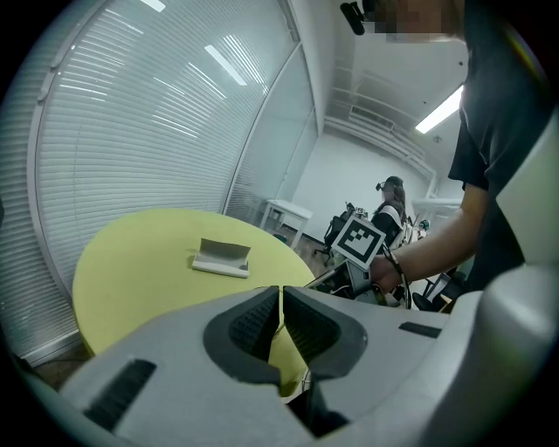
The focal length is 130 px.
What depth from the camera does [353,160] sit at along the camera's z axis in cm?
263.2

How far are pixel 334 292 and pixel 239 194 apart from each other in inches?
45.35

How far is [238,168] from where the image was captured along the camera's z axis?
97.8cm

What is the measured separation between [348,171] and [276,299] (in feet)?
10.787

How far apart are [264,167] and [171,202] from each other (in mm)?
980

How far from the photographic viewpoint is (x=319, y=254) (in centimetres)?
270.5

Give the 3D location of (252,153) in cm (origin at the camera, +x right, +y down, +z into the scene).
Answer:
(-22.3, -59.5, 105.7)

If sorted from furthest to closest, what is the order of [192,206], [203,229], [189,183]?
1. [192,206]
2. [189,183]
3. [203,229]

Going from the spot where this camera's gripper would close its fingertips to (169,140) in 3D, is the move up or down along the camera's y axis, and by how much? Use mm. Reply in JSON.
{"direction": "up", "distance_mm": 423}

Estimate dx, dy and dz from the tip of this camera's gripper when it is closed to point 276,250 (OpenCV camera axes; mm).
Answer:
(-19, 84, 515)

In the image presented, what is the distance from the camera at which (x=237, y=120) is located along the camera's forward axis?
0.727 metres

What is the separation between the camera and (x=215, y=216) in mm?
701

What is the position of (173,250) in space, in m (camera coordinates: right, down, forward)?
(-0.322, 0.087, 0.337)

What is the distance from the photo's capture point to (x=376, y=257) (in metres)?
0.184

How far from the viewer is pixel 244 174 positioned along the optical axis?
3.629 ft

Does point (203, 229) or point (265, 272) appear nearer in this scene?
point (265, 272)

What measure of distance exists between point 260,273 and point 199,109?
0.807 metres

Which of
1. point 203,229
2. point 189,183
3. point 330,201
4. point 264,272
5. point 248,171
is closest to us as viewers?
point 264,272

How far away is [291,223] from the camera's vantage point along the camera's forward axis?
3.345 m

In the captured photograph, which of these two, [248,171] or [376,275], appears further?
[248,171]

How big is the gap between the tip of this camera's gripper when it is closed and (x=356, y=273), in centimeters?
12.4

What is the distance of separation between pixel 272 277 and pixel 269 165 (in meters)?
1.293

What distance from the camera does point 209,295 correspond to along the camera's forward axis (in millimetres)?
266

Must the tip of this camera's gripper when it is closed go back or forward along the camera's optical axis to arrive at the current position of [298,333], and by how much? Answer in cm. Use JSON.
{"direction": "back", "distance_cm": 2.7}

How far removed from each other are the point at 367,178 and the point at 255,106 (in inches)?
112.50

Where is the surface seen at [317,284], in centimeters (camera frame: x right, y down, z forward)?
(6.5, 10.5, 20.3)
